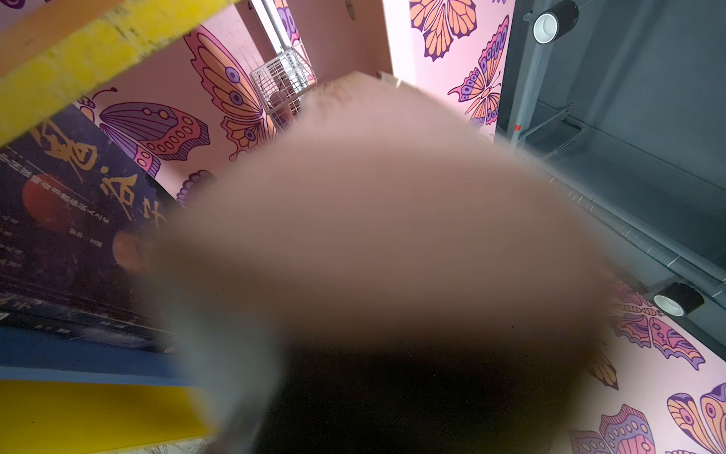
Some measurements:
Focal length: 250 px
Operator: How do the spot at x=196, y=133 and the spot at x=134, y=213 compare, which is closer to the camera?
Robot: The spot at x=134, y=213
Operator: Which is farther from the spot the photo was taken from, the spot at x=136, y=263 or the spot at x=501, y=29?
Robot: The spot at x=501, y=29
Operator: Measure how far the spot at x=83, y=350 and the spot at x=385, y=62 are from each other. I need it in m.
Robot: 0.261 meters
Operator: What distance is the spot at x=83, y=350 from the camera at? I need it in m.
Robot: 0.176 meters
Operator: From where this photo was taken, how far away is the spot at x=172, y=431? I need it in m.
Robot: 0.339 meters
Operator: i need the depth for the spot at x=385, y=62
I need it in m.
Robot: 0.125 meters
Operator: What's the straight distance from the spot at x=136, y=263 over to the spot at x=172, y=431? I need it in m.
Robot: 0.267 meters
